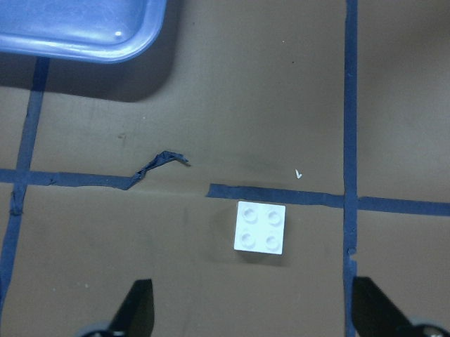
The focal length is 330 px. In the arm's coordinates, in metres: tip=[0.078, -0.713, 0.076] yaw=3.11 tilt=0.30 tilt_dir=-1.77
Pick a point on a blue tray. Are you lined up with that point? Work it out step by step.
Blue tray: pixel (94, 31)
Where the gripper would land: (239, 272)
Offset right in the picture ≈ -0.111 m
Offset up in the picture ≈ 0.184 m
Picture right, in the arm's axes = (cos(yaw), sin(yaw)) = (cos(3.11), sin(3.11)) = (-1.000, 0.032)
Picture up, in the arm's axes = (-sin(yaw), cos(yaw)) = (-0.032, -1.000)
Move = offset right · picture right + offset up · picture up = -0.111 · (-1.000, 0.032) + 0.184 · (-0.032, -1.000) = (0.105, -0.188) m
Target = tip + move = (0.078, -0.713) + (0.105, -0.188) = (0.183, -0.901) m
Length of the move = √(0.105² + (-0.188)²) = 0.215 m
Lined up (within 0.02 m)? 0.215 ≥ 0.02, so no
